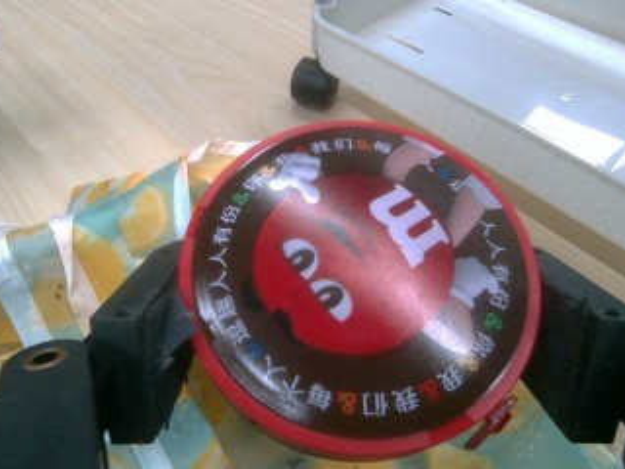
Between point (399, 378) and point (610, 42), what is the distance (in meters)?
0.392

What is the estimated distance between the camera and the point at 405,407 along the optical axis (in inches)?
2.65

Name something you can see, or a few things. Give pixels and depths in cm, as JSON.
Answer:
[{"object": "round red tin", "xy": [360, 290], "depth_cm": 7.7}, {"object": "lemon-print bag", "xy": [127, 225], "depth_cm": 18.5}]

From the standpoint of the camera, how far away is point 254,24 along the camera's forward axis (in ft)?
1.350

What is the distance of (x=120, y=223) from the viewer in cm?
18.3

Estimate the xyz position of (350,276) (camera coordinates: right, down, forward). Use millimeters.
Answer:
(7, 8, 79)

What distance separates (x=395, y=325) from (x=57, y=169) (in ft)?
1.020

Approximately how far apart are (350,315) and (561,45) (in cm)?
36.6

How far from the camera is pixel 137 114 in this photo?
0.337 metres

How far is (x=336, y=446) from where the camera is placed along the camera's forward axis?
64 mm

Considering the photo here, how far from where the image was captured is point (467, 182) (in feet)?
0.291

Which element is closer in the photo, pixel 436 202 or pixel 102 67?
pixel 436 202

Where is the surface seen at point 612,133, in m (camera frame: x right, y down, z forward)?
(0.203, -0.068, 0.289)

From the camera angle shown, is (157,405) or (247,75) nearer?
(157,405)

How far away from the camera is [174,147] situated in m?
0.316

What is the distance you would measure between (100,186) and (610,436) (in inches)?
9.41

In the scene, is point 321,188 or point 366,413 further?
point 321,188

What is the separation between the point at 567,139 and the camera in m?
0.287
